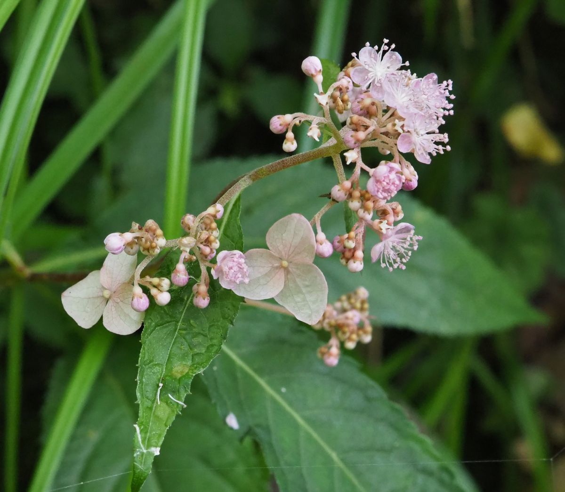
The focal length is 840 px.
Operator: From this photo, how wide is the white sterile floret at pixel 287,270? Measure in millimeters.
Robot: 22mm
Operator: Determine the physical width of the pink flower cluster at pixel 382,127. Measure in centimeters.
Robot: 4.5cm
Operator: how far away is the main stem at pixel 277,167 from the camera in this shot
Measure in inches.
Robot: 8.2in
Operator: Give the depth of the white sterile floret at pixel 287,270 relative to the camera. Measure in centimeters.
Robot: 21.3cm
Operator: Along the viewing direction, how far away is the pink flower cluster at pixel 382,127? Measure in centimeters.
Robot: 20.7cm
